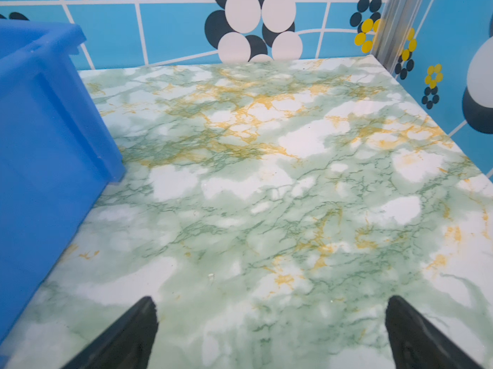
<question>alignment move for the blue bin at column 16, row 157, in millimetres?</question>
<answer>Left 145 mm; up 35 mm</answer>
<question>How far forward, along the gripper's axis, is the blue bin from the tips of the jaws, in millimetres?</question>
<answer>Approximately 65 mm</answer>
